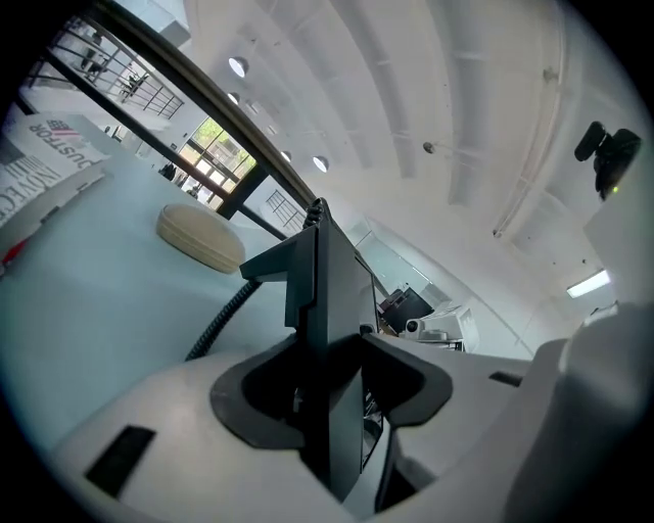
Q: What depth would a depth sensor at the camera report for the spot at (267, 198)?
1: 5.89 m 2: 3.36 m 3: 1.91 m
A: 1
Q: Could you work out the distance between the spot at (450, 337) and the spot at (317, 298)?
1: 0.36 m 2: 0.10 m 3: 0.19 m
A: 3
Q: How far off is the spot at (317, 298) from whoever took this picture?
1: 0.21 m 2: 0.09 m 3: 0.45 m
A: 2
